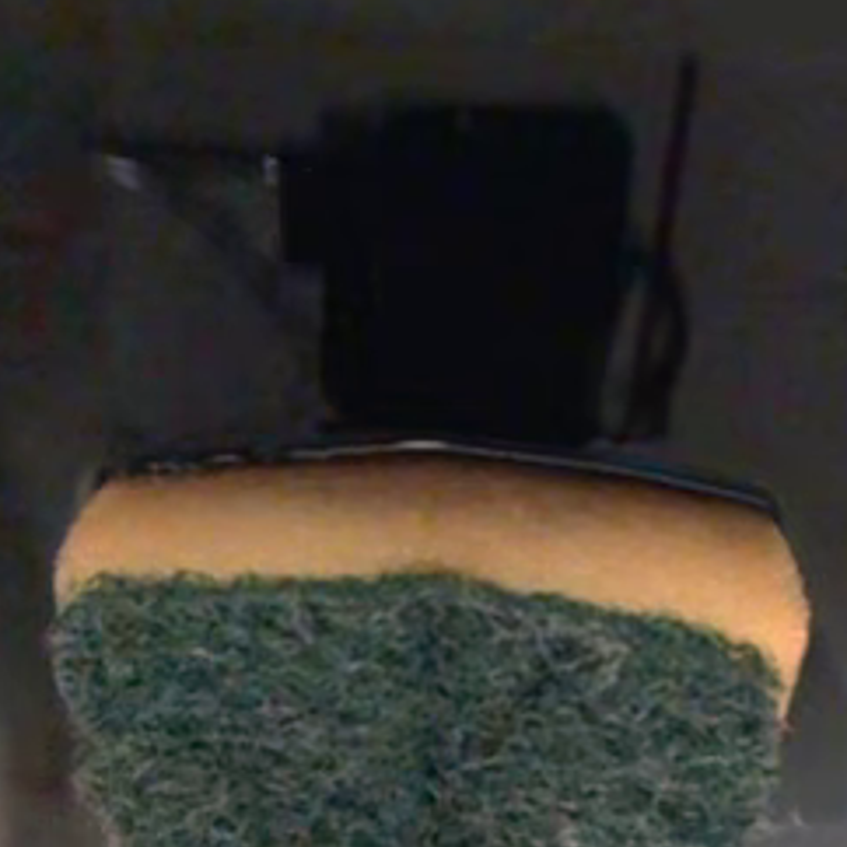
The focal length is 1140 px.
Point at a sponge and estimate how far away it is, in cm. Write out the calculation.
Position in the image: (428, 666)
Edges: (103, 822), (757, 822)
Span in pixels = 757 − 103 = 654 px
Actual span ≈ 4.8 cm
Depth = focal length × actual span ÷ span in pixels = 1140 × 4.8 ÷ 654 = 8.4 cm
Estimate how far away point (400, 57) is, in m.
0.090
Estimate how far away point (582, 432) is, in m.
0.100
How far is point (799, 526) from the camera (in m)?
0.103
